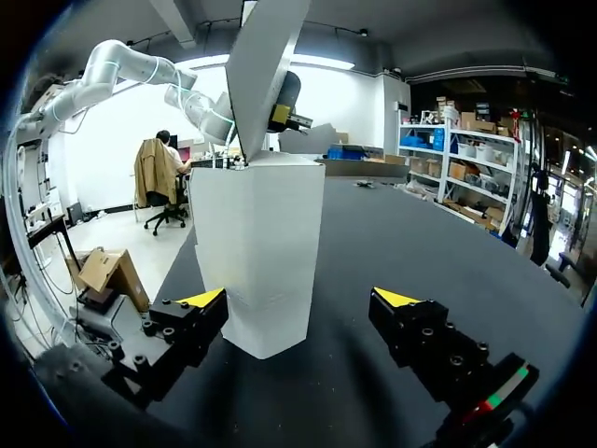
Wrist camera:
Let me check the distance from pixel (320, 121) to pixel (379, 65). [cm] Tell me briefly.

Looks like 175cm.

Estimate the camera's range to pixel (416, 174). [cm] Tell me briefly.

Somewhere near 280cm.

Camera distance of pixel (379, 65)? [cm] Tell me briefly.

261cm from the camera.

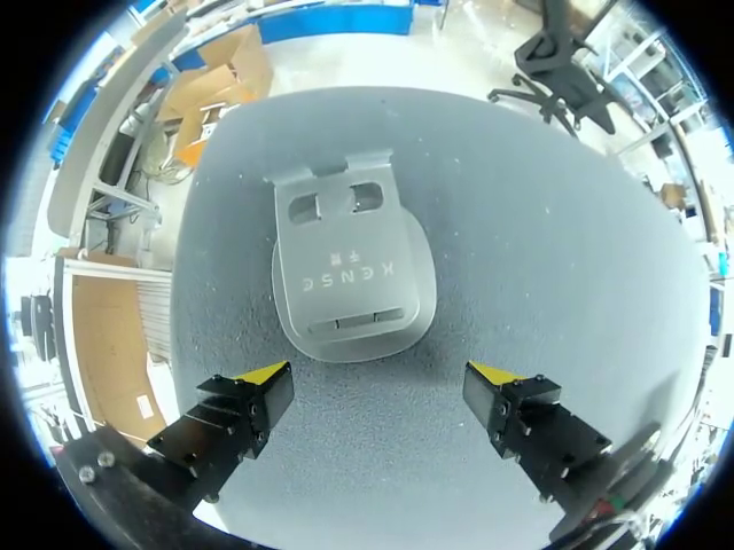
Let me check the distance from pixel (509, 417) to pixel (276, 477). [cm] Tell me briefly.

Looks like 16cm.

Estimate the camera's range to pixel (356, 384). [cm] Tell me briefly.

Somewhere near 12cm.

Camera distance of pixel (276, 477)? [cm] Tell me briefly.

12cm from the camera.

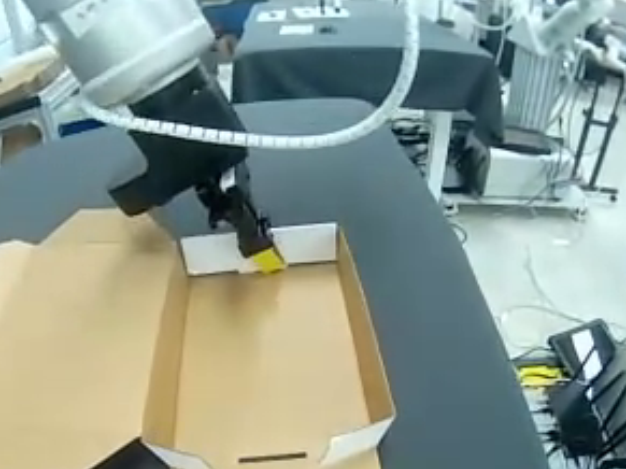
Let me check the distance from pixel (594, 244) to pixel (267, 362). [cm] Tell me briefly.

Looks like 188cm.

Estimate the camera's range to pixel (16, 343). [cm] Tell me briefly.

Somewhere near 27cm.

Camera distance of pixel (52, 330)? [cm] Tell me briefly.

29cm from the camera.

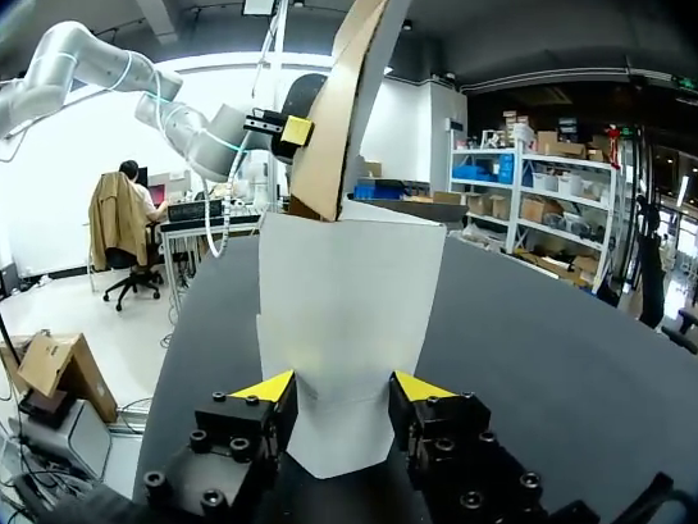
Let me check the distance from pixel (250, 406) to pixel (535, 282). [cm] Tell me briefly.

Looks like 56cm.

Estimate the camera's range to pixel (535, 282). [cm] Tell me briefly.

Somewhere near 45cm.

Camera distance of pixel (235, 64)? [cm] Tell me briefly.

244cm from the camera.

